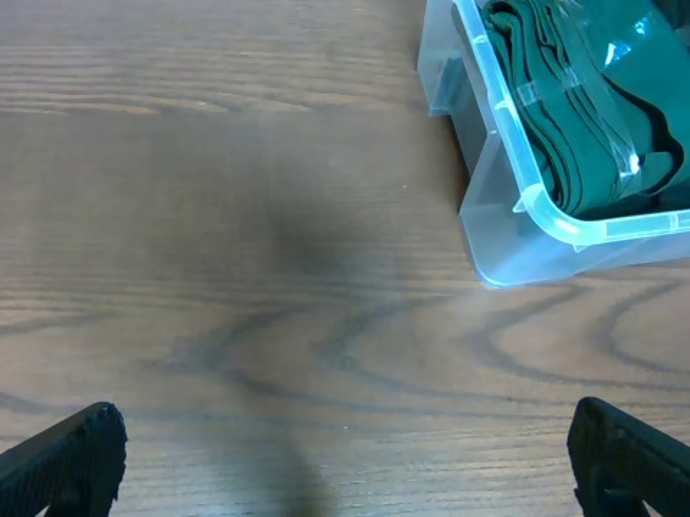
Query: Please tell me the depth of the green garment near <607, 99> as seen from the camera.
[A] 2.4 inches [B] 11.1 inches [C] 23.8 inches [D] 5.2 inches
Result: B
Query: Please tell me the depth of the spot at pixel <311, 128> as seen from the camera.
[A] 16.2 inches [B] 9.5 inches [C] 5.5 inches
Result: A
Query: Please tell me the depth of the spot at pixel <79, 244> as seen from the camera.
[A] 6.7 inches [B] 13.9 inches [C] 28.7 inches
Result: B
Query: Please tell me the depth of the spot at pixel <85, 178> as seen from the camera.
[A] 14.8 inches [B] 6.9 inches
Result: A
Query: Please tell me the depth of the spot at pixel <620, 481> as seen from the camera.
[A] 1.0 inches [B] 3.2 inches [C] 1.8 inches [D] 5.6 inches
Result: B
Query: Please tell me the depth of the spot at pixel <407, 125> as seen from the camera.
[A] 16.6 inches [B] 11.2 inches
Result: A
